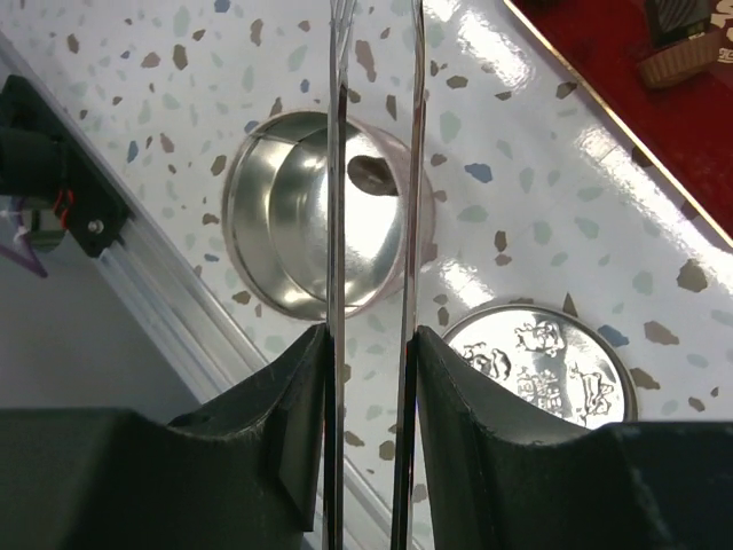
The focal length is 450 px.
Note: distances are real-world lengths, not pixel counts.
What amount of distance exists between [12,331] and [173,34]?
40.0 centimetres

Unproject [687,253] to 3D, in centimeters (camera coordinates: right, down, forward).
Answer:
(18.3, -1.6, 26.0)

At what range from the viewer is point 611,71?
25.9 cm

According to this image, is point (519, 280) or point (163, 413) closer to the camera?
point (519, 280)

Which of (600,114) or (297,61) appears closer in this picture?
(600,114)

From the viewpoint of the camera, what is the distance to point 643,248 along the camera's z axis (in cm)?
26.9

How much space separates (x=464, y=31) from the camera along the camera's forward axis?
0.949 ft

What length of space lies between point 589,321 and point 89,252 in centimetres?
45.1

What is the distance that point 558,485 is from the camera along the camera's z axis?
4.1 cm

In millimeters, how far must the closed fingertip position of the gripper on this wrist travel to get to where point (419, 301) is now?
181

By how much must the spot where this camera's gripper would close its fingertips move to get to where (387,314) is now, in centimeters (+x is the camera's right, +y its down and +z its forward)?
(1.1, 0.7, 19.1)

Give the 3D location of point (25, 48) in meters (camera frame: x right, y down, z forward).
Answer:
(-0.354, -0.236, 0.452)

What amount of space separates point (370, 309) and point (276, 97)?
0.591 ft

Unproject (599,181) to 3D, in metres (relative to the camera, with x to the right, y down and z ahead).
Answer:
(0.136, -0.061, 0.273)

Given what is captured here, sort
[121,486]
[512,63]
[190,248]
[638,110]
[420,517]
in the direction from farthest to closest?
1. [190,248]
2. [420,517]
3. [512,63]
4. [638,110]
5. [121,486]

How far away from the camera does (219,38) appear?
0.362 meters

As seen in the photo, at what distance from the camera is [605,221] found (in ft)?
0.901

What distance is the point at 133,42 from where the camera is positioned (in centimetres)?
39.7

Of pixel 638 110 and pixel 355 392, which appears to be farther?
pixel 355 392

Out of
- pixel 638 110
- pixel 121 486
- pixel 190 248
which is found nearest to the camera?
pixel 121 486

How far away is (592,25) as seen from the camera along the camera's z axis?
0.260 metres

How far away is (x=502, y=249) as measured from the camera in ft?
0.987

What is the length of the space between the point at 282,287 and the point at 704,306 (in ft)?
0.902

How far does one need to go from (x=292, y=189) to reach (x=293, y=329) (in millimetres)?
114

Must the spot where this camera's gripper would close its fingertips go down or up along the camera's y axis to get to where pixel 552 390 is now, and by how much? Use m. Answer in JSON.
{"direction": "down", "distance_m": 0.054}

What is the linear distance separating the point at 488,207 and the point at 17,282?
0.530 meters

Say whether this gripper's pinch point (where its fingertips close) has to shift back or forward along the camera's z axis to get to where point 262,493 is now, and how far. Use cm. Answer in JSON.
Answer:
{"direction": "back", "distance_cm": 8.8}
